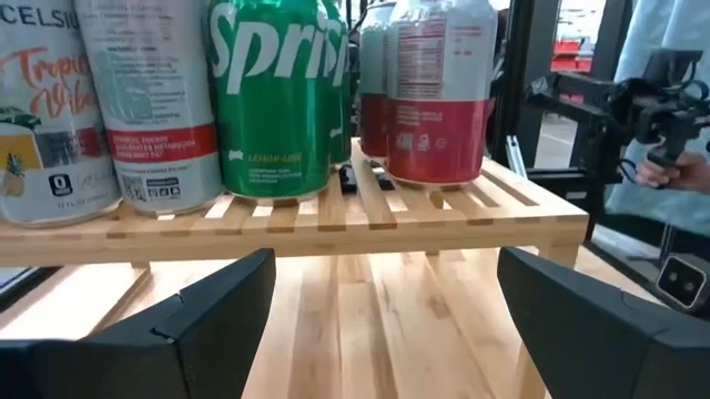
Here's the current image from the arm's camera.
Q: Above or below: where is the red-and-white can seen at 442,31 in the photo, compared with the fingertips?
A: Above.
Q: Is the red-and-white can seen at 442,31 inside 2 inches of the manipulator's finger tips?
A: Nope.
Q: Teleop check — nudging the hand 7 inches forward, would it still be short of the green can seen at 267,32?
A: Nope.
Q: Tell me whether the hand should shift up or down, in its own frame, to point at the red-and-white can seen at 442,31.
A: Up.
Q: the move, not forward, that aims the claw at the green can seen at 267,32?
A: 2.1 inches to the left / 2.9 inches up.
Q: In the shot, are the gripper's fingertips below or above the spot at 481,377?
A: Above.
